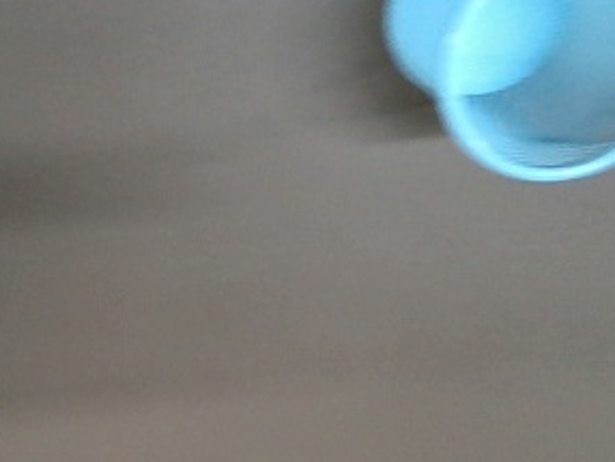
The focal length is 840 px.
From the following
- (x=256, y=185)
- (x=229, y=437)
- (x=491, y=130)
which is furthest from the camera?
(x=229, y=437)

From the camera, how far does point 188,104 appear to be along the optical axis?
1.291 feet

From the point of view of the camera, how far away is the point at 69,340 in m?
0.44

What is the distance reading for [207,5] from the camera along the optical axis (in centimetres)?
37.5

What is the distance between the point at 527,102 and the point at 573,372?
175 mm

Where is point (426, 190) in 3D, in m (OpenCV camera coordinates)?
(0.058, -0.020, 0.427)

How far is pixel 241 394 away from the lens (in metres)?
0.47

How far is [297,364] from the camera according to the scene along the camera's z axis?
1.517 feet

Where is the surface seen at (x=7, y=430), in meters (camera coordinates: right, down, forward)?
(-0.172, 0.116, 0.460)

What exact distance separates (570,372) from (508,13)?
0.689 feet

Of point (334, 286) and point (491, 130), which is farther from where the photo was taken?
point (334, 286)

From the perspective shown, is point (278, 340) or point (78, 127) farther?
point (278, 340)

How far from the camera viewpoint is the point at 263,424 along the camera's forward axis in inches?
18.78

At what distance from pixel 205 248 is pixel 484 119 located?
15.0 cm

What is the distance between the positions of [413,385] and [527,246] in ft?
0.33

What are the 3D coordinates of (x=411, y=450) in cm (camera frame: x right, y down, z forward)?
(5.9, 12.7, 49.5)

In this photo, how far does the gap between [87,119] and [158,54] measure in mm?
47

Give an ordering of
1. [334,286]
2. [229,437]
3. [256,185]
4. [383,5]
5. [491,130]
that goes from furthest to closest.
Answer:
1. [229,437]
2. [334,286]
3. [256,185]
4. [383,5]
5. [491,130]

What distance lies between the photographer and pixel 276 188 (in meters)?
0.42

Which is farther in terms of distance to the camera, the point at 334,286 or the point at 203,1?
the point at 334,286

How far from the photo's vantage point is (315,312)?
450 millimetres

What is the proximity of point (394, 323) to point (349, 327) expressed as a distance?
2.4 cm

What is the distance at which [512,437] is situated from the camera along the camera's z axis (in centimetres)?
49.9
